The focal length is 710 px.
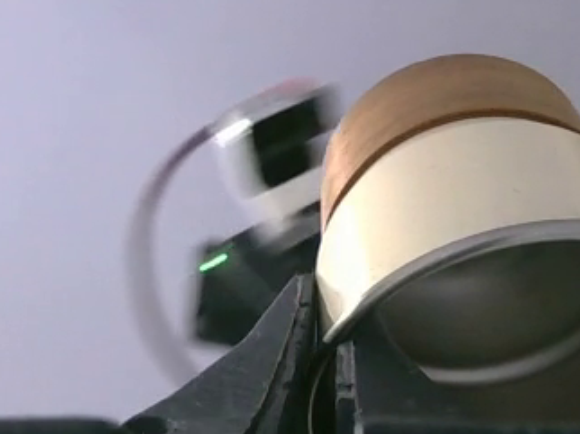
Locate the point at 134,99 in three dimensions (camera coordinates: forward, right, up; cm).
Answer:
(81.0, -17.3, 13.2)

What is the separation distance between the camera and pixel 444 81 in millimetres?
150

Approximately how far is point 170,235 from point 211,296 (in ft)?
1.489

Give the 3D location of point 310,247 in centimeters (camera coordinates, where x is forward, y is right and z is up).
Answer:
(35.3, 1.1, -1.5)

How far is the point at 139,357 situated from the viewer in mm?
873

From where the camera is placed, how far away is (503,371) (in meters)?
0.163

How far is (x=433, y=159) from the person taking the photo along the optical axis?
0.124m

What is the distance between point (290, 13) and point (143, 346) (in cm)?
42.8

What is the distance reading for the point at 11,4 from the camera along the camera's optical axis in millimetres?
795

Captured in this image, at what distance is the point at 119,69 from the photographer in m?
0.804

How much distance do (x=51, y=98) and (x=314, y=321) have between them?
75.9 centimetres

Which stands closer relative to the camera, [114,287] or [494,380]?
[494,380]

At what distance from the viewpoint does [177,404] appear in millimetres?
83

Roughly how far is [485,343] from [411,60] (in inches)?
26.06

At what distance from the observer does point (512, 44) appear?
777mm

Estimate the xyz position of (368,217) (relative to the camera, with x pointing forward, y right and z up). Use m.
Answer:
(0.125, 0.014, 0.000)

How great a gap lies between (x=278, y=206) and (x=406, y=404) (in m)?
0.279

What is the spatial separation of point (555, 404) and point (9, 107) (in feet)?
2.554

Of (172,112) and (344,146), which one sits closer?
(344,146)

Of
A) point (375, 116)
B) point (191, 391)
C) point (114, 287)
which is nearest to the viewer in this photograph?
point (191, 391)

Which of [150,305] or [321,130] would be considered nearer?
[321,130]

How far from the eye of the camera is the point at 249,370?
9.4cm

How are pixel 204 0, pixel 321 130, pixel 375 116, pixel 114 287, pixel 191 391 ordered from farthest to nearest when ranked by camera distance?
pixel 114 287
pixel 204 0
pixel 321 130
pixel 375 116
pixel 191 391
